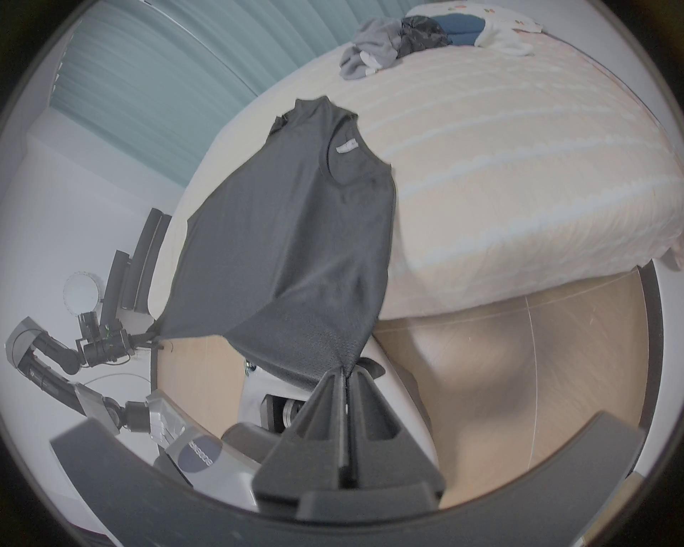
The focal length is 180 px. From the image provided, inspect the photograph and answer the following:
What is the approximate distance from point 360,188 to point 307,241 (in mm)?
90

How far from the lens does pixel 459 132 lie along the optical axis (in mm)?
167

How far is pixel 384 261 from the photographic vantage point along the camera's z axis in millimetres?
168

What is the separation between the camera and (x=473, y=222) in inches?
5.70

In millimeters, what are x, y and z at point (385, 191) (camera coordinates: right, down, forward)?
(48, -91, 190)

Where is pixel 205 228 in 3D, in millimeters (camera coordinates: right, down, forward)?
(-366, -123, 419)

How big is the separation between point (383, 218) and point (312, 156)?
0.194m

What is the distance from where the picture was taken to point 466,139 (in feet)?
0.528

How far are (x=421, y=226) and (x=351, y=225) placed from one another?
7.2 centimetres

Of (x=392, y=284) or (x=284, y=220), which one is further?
(x=284, y=220)

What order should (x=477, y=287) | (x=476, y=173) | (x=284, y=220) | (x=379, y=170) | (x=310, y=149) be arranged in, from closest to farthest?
(x=476, y=173) < (x=477, y=287) < (x=379, y=170) < (x=284, y=220) < (x=310, y=149)

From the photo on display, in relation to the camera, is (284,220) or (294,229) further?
(284,220)

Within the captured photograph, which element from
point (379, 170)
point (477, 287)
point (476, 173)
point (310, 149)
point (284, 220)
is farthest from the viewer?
point (310, 149)

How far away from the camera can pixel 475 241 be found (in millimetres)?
145

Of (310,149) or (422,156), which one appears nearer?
(422,156)

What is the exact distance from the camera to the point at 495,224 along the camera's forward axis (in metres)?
0.136

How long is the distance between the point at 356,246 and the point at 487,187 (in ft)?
0.477

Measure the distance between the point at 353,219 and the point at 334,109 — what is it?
10.78 inches

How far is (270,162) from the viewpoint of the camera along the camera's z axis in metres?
0.344

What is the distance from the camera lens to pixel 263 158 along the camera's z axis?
369 mm

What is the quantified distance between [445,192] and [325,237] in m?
0.136

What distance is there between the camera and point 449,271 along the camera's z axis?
165mm

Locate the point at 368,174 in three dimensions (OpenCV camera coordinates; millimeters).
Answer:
(33, -121, 208)
